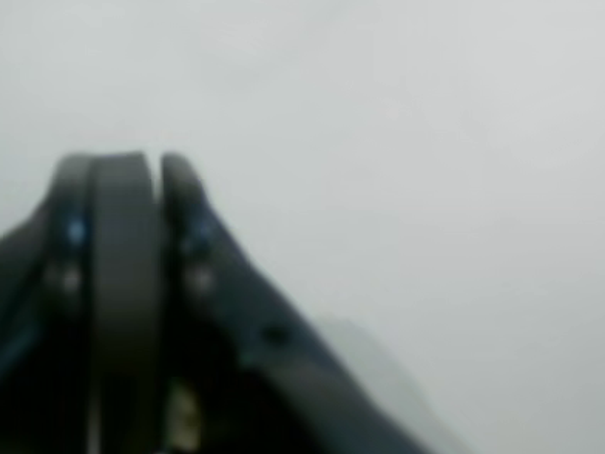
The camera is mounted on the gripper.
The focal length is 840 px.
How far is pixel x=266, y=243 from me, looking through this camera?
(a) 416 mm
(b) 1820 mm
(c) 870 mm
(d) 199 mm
d
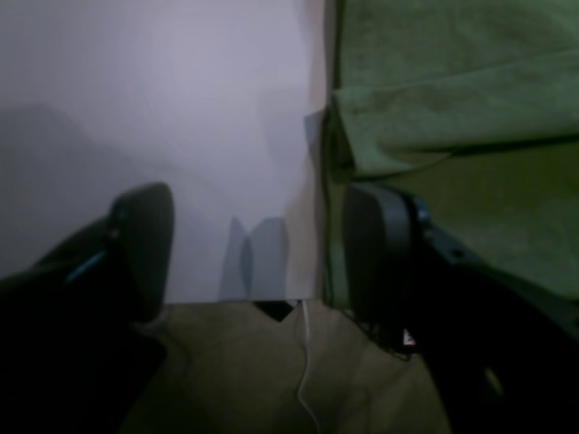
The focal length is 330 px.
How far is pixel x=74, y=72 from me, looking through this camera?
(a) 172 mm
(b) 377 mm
a
